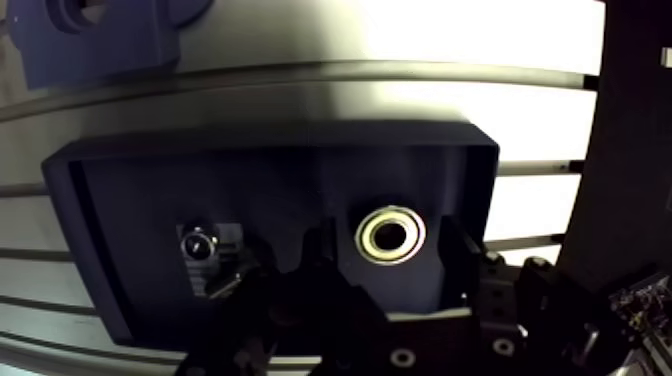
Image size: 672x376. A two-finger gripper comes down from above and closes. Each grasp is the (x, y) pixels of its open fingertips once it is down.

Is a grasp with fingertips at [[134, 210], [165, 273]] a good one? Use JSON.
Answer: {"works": false, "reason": "misses"}

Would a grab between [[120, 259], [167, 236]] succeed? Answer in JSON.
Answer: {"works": false, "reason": "misses"}

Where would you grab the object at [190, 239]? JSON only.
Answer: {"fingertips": [[165, 217], [239, 252]]}

